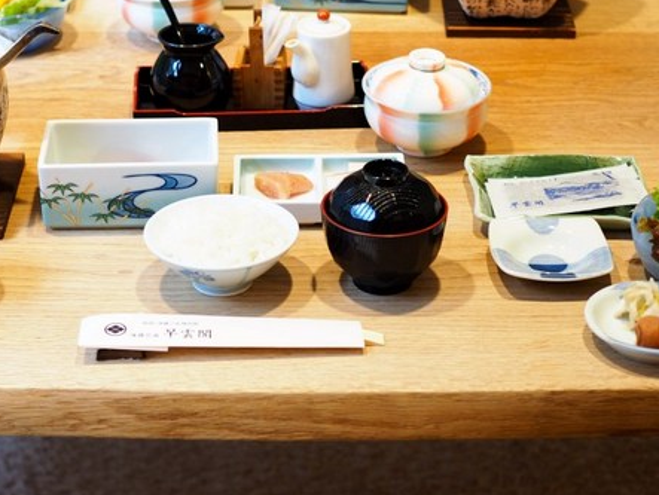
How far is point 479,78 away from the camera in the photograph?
66.4 inches

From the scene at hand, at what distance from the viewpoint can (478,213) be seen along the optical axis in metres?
1.53

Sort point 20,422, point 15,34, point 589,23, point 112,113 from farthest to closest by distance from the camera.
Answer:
1. point 589,23
2. point 112,113
3. point 15,34
4. point 20,422

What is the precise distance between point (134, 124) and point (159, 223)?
205 millimetres

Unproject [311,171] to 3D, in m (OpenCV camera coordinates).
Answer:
(-0.02, -0.10, 1.58)

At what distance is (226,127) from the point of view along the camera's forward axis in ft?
5.69

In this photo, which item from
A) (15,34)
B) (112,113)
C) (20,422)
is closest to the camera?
(20,422)

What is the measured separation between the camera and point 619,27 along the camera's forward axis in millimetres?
2077

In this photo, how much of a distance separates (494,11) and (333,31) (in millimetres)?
420

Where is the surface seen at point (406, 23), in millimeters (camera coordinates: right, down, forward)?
(129, -375, 2082)

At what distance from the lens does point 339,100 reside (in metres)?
1.76

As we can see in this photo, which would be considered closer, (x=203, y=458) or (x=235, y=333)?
(x=235, y=333)

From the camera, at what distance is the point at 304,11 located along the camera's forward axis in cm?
210

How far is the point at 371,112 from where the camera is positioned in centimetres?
165

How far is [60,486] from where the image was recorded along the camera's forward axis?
2.24 metres

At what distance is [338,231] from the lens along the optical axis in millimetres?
1357

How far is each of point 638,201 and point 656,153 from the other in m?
0.19

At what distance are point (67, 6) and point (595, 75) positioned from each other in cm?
87

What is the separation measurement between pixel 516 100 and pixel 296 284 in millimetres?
582

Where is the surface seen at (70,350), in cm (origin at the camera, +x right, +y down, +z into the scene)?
(-27, 11, 130)

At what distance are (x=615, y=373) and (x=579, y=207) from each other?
0.98 ft

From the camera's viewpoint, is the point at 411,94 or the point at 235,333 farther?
the point at 411,94
